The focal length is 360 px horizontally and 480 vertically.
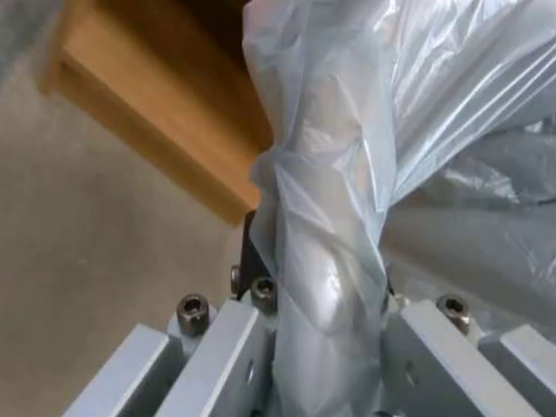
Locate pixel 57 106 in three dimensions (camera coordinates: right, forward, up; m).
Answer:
(-0.268, 0.430, 0.093)

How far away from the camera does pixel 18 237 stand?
1.182 feet

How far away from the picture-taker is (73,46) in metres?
0.394

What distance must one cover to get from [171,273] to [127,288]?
0.192 feet

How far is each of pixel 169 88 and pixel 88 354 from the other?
25.9cm

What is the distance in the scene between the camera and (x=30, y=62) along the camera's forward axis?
0.427 metres

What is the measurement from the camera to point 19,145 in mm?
388

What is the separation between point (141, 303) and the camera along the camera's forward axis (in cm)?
42.4

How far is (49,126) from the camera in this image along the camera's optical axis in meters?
0.416

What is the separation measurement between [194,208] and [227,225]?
0.185 ft

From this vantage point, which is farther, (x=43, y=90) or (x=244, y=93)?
(x=244, y=93)

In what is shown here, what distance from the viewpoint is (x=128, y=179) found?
1.509ft

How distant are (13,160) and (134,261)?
15.2 centimetres

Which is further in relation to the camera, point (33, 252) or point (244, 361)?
point (33, 252)

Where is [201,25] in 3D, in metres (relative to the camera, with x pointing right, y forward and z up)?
(-0.118, 0.557, 0.214)

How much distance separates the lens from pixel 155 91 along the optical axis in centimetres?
45.5

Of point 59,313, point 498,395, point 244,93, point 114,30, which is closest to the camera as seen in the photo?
point 498,395
